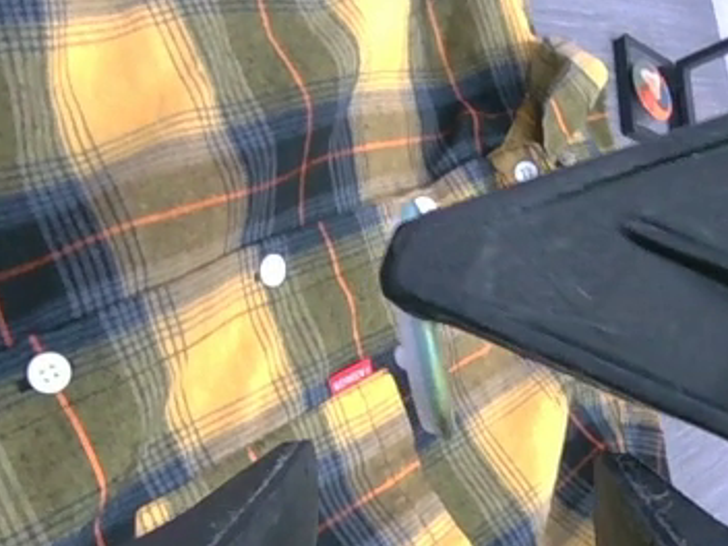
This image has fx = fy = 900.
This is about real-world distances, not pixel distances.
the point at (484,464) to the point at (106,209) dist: 20.0 cm
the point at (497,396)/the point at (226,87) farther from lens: the point at (497,396)
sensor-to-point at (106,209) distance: 31.1 cm
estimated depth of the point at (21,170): 30.8 cm
